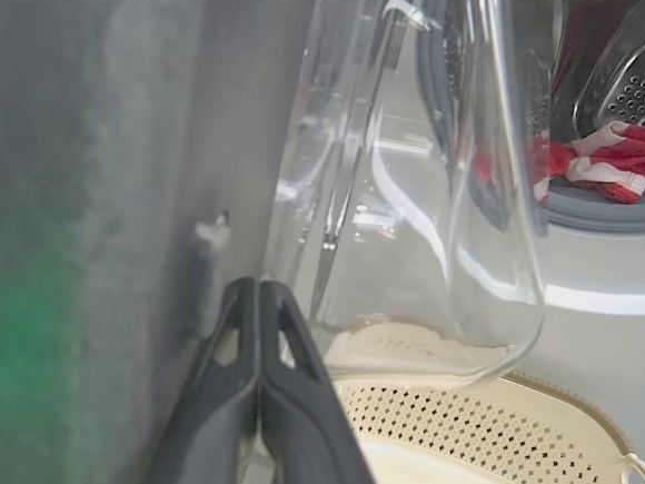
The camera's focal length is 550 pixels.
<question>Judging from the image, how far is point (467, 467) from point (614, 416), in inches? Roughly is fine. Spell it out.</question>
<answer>six inches</answer>
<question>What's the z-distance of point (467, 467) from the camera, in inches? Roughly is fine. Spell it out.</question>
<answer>twenty-four inches</answer>
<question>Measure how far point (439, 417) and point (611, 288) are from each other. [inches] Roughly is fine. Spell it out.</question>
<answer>nine inches</answer>
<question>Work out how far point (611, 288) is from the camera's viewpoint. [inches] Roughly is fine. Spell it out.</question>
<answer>twenty-one inches</answer>
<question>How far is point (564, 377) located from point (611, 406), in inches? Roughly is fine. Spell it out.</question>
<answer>two inches</answer>
